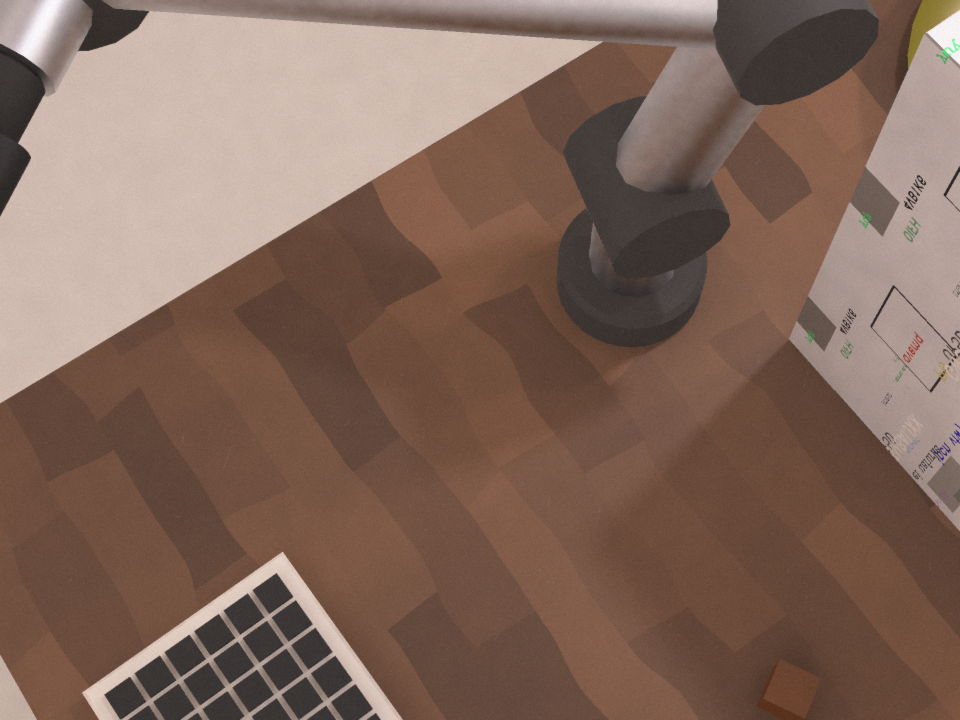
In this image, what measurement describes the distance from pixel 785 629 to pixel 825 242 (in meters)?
0.24

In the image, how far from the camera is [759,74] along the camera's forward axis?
25.90 inches

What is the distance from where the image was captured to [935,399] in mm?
782

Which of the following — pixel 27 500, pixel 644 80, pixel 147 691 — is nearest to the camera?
pixel 147 691

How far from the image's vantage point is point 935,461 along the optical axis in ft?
2.70

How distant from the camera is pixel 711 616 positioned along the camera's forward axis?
83.2 centimetres

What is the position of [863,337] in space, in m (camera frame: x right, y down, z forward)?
(0.207, -0.012, 0.811)

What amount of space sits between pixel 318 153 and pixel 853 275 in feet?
3.70

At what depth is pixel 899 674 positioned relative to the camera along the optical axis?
2.687 feet

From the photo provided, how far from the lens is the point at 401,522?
85.6cm

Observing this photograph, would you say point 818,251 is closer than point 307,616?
No

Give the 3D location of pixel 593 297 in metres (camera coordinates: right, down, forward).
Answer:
(0.066, -0.036, 0.870)

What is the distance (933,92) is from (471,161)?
0.37 metres

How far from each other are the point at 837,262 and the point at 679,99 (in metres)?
0.14

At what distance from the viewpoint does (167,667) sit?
0.81 metres

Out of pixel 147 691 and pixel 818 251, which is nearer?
pixel 147 691

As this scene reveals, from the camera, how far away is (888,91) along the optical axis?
3.155ft

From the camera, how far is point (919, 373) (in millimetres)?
781

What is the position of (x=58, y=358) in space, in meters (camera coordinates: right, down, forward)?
(-0.482, -0.002, 1.718)

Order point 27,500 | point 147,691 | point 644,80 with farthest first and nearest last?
1. point 644,80
2. point 27,500
3. point 147,691

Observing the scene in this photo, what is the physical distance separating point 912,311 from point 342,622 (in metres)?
0.35

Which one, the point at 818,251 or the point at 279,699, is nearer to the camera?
the point at 279,699

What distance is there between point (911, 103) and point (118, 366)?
0.49m
